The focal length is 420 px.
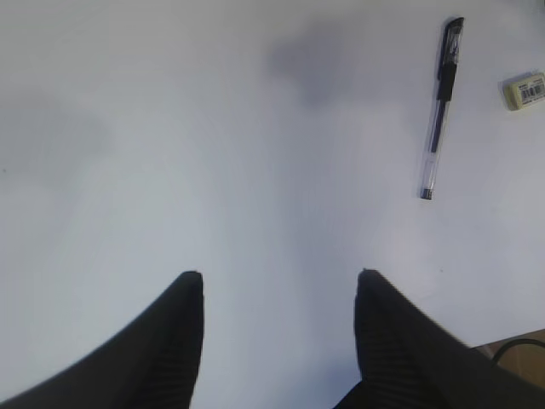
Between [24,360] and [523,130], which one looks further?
[523,130]

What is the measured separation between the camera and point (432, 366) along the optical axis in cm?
7.3

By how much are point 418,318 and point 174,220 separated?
0.267 metres

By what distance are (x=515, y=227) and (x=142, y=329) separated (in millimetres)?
368

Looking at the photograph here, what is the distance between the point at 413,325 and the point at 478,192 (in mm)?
313

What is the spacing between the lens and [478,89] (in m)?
0.358

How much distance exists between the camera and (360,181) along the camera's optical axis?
1.149 feet

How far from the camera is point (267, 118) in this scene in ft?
1.112

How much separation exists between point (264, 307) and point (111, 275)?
124 mm

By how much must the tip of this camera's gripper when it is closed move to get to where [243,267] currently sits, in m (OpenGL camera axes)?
(-0.026, -0.032, -0.222)

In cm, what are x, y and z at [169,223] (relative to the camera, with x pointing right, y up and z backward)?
(-8.2, -2.6, -33.4)

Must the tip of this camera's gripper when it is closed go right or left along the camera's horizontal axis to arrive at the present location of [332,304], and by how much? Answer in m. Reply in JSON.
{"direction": "right", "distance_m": 0.048}

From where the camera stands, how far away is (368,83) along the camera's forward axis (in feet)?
1.138

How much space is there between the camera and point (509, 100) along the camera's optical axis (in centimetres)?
36.0

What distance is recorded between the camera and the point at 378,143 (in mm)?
350

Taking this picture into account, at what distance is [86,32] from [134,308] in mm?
215

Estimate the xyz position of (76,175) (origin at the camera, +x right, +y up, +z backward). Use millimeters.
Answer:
(-151, 12, -324)

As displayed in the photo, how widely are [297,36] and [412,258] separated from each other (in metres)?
0.208

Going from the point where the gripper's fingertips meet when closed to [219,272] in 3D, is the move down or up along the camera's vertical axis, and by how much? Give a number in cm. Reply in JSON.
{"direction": "down", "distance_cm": 3.5}

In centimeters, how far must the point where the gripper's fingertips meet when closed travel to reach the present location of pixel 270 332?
24.2

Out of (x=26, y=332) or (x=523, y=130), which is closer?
(x=26, y=332)

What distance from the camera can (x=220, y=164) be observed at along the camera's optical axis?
1.103 ft

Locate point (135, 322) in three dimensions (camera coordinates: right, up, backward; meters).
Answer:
(-0.029, -0.028, -0.090)

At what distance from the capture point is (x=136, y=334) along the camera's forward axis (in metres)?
0.085
